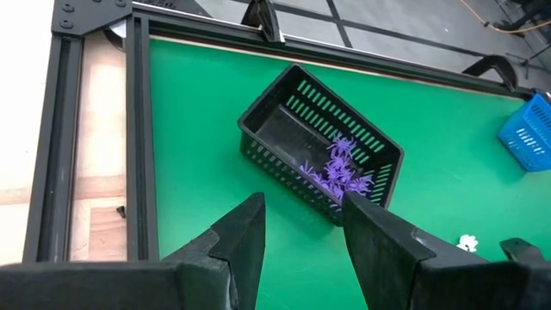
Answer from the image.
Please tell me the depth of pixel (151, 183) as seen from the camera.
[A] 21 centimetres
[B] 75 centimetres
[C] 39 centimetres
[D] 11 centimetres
A
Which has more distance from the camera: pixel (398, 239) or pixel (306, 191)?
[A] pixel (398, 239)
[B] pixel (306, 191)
B
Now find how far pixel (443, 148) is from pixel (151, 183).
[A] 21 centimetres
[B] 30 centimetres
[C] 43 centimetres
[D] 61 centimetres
C
